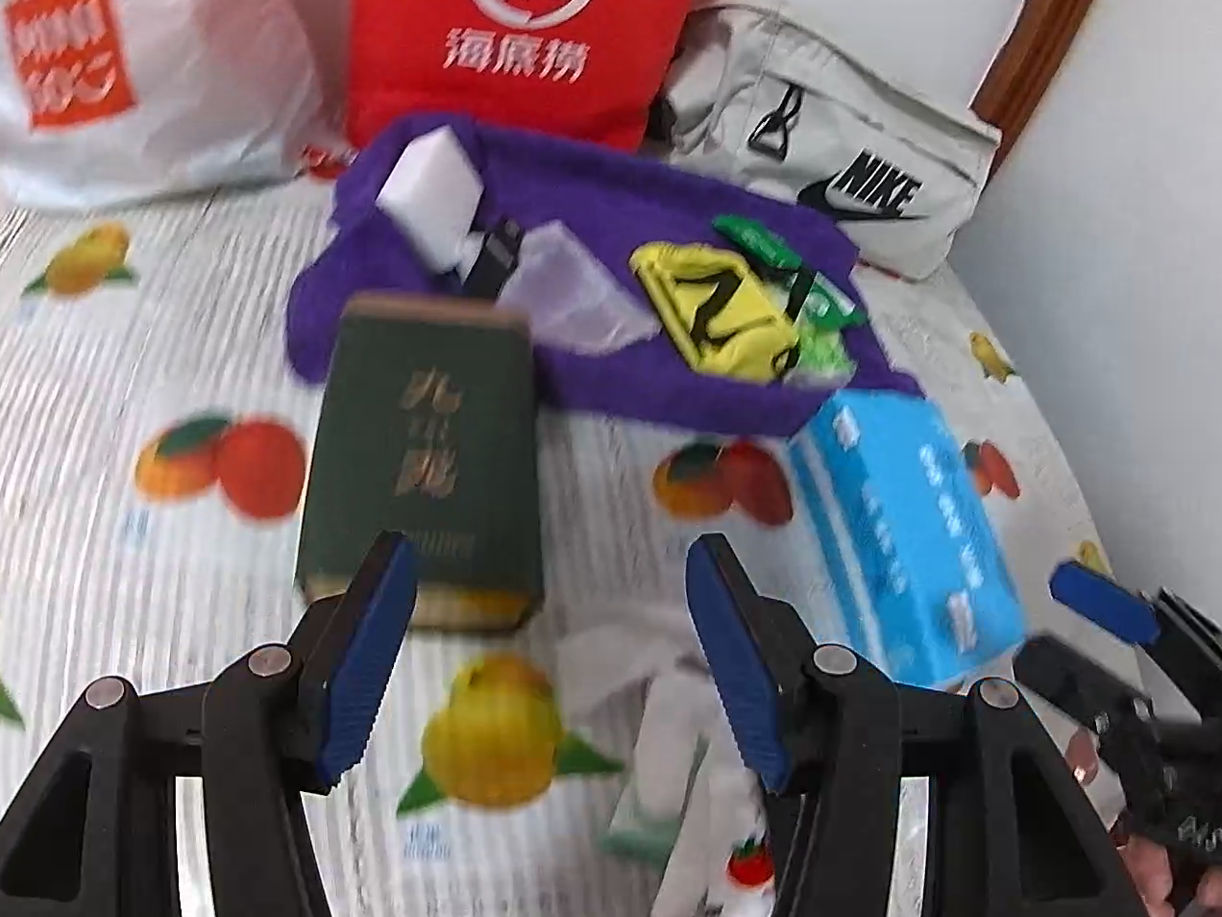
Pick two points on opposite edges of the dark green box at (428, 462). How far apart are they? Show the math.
Real size ≈ 7.7 cm
Opposite edges: (312, 456), (537, 469)
Apparent size = √((537 − 312)² + (469 − 456)²) = 225 px
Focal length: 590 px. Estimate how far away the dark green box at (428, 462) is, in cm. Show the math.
Distance = focal length × real size / apparent size = 590 × 7.7 / 225 = 20.2 cm
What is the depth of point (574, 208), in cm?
40.1
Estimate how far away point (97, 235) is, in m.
0.288
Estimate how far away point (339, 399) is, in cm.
19.8
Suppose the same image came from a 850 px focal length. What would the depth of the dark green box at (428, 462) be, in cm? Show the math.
Distance = focal length × real size / apparent size = 850 × 7.7 / 225 = 29.1 cm
